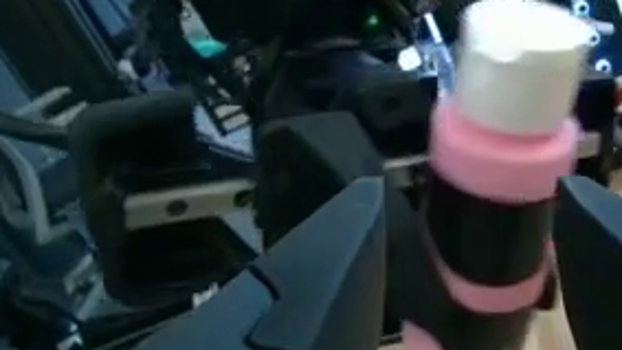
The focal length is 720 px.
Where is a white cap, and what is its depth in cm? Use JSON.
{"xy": [524, 40], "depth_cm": 14.8}
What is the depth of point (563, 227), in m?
0.107
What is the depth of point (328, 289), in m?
0.070
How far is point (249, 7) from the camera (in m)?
0.293
